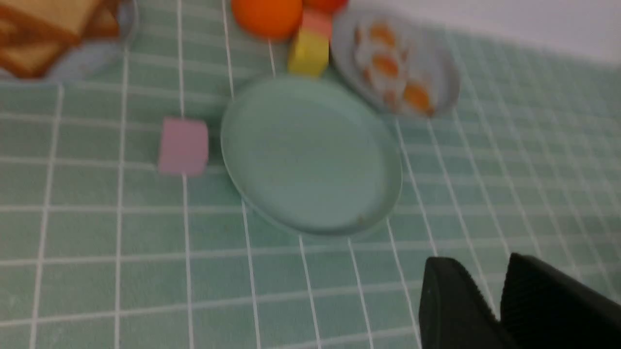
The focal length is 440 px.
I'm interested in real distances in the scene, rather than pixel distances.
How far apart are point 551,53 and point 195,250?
71.4cm

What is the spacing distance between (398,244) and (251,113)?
19.0 centimetres

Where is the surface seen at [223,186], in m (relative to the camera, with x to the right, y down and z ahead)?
(-0.076, 0.005, 0.375)

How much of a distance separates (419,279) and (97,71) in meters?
0.344

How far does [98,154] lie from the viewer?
13.44 inches

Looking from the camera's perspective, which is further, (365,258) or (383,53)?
(383,53)

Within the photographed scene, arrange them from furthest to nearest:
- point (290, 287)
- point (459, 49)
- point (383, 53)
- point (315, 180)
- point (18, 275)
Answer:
point (459, 49) > point (383, 53) > point (315, 180) > point (290, 287) > point (18, 275)

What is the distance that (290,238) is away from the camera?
0.377 metres

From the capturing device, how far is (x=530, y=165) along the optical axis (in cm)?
59.0

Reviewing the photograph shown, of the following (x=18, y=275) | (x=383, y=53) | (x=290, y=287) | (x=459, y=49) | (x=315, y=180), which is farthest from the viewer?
(x=459, y=49)

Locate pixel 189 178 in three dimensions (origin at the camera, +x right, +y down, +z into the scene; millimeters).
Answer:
(-102, -2, 365)

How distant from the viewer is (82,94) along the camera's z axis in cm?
36.1

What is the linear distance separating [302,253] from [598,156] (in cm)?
53.4

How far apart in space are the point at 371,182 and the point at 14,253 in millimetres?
304

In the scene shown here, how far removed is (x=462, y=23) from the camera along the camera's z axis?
0.656m

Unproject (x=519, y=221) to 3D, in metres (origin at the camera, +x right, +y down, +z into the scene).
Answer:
(0.246, 0.050, 0.524)

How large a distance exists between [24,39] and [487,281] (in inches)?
18.27

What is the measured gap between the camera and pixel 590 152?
65.9 cm

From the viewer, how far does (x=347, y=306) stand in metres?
0.370

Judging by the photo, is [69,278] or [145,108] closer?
[69,278]

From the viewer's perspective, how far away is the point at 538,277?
0.103 m

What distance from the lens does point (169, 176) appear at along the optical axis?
358 millimetres

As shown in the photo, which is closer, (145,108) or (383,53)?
(145,108)
